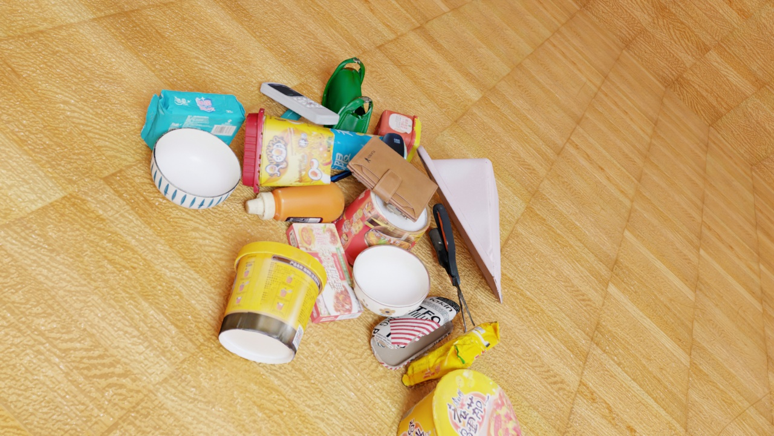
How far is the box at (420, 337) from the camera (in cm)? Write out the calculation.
Edges: (373, 355), (457, 303)
Actual size parallel to the image plane ≈ 14.6 cm
Size in the image = sqrt((457 - 373)^2 + (355 - 303)^2) = 99 px
Focal length ≈ 550 px
Depth = focal length * actual size / size in the image = 550 * 14.6 / 99 = 81.1 cm
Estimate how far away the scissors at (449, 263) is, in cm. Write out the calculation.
Edges: (433, 205), (464, 331)
Actual size parallel to the image plane ≈ 20.9 cm
Size in the image = sqrt((464 - 433)^2 + (331 - 205)^2) = 130 px
Depth = focal length * actual size / size in the image = 550 * 20.9 / 130 = 88.4 cm
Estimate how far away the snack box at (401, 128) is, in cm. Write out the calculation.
Edges: (382, 112), (419, 145)
Actual size parallel to the image plane ≈ 9.5 cm
Size in the image = sqrt((419 - 382)^2 + (145 - 112)^2) = 50 px
Depth = focal length * actual size / size in the image = 550 * 9.5 / 50 = 104.5 cm
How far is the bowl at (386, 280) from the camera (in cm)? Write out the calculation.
Edges: (352, 280), (429, 280)
Actual size parallel to the image plane ≈ 11.2 cm
Size in the image = 429 - 352 = 77 px
Depth = focal length * actual size / size in the image = 550 * 11.2 / 77 = 80.0 cm
